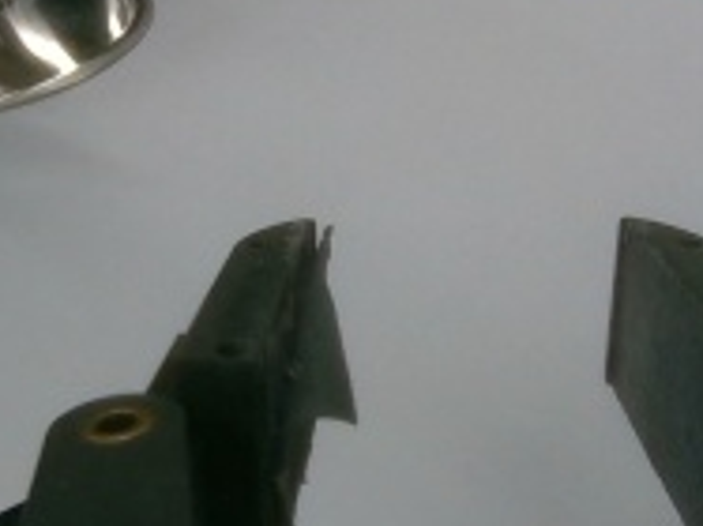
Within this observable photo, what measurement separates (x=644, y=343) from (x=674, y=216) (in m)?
0.22

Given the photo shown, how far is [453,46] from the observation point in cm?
38.5

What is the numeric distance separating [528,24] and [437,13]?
0.155ft

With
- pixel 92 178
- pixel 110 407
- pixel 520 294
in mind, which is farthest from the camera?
pixel 92 178

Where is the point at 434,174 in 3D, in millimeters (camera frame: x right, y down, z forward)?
(33, -35, 321)

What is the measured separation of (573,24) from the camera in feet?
1.27

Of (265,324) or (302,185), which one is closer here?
(265,324)

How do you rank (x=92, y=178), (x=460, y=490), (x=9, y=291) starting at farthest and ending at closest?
1. (x=92, y=178)
2. (x=9, y=291)
3. (x=460, y=490)

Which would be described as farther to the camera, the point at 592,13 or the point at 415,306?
the point at 592,13

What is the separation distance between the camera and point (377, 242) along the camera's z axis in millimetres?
299

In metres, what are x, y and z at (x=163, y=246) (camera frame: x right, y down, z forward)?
(-0.070, -0.007, 0.310)

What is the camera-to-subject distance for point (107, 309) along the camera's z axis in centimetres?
29.0

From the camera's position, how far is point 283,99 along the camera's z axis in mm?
371

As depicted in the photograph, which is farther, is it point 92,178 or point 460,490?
point 92,178

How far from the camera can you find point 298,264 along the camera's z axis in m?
0.09

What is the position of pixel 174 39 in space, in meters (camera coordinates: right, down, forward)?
(-0.091, -0.115, 0.421)

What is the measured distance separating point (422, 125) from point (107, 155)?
0.447ft

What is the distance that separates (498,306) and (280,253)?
184mm

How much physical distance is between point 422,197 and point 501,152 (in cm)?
4.1

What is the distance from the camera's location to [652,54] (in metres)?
0.36

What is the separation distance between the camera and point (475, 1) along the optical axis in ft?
1.36

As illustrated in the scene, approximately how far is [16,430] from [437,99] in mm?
212

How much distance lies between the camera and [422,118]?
13.71 inches
